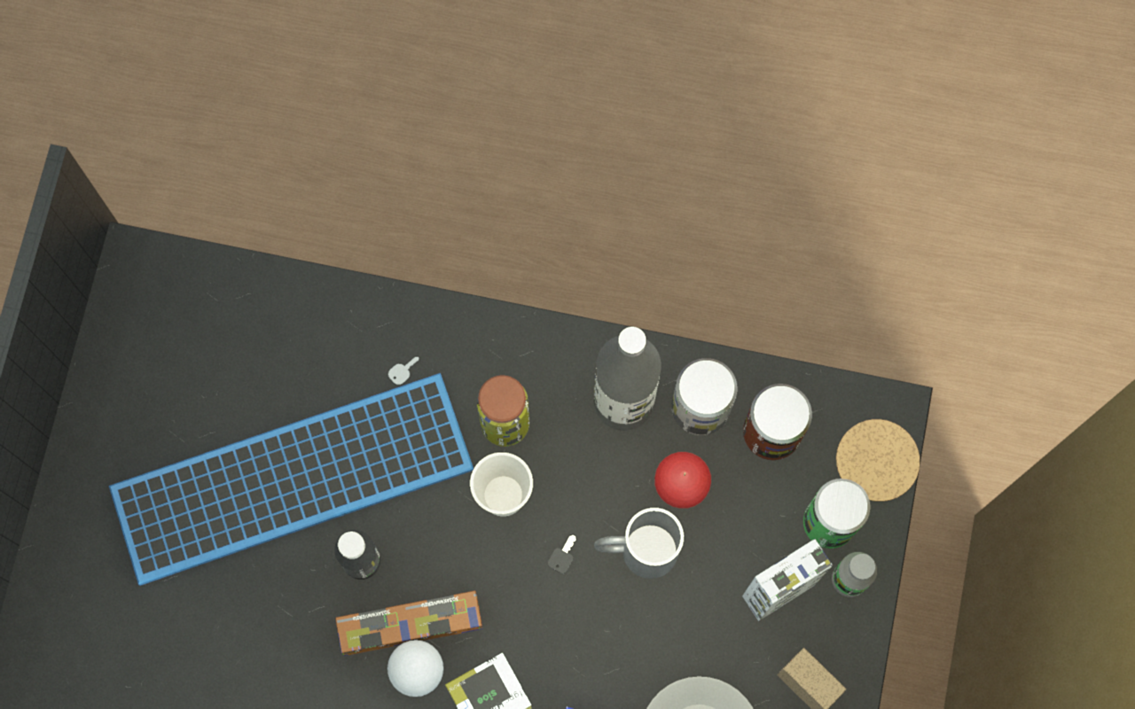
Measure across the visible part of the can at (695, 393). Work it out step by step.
Real size ≈ 7.2 cm
Edge pixels: (675, 387), (732, 406)
Apparent size = √((732 − 675)² + (406 − 387)²) = 60 px
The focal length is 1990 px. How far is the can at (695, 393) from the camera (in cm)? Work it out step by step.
Depth = focal length × real size ÷ apparent size = 1990 × 7.2 ÷ 60 = 238.8 cm
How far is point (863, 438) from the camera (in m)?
2.497
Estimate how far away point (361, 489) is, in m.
2.468
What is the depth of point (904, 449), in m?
2.493
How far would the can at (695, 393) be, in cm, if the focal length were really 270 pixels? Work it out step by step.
Depth = focal length × real size ÷ apparent size = 270 × 7.2 ÷ 60 = 32.4 cm
